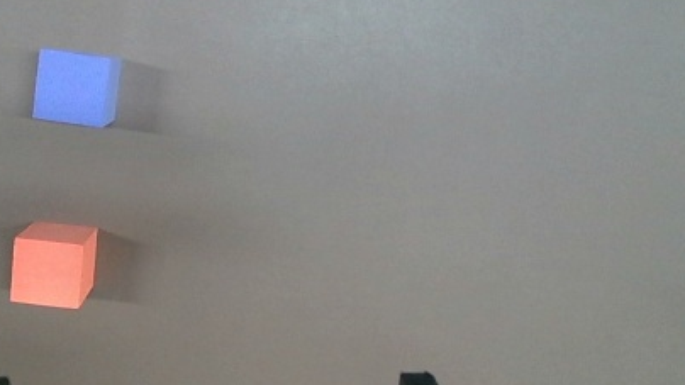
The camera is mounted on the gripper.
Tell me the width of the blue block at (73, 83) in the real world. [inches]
I'd put it at 2.7 inches.
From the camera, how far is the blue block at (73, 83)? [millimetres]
About 556 millimetres.
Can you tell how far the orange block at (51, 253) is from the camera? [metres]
0.583 metres or so.
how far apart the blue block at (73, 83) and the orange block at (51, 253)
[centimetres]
15.3 centimetres or so.
